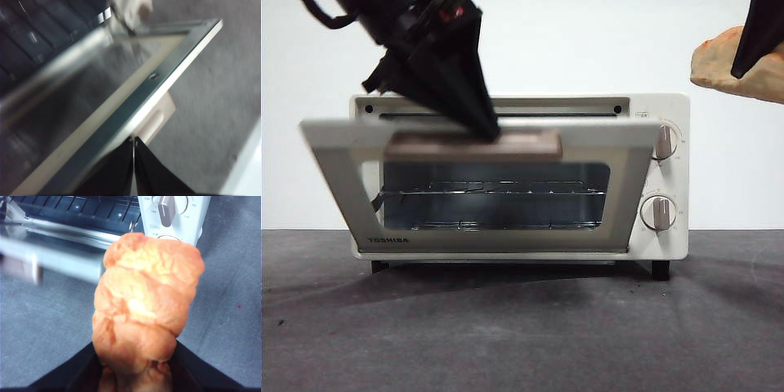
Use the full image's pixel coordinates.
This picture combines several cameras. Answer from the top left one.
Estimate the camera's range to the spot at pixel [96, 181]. 7 cm
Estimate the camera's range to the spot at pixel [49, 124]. 25 cm
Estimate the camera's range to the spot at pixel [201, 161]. 29 cm
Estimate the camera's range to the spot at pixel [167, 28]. 20 cm
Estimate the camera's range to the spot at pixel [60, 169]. 10 cm
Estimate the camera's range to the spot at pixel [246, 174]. 30 cm
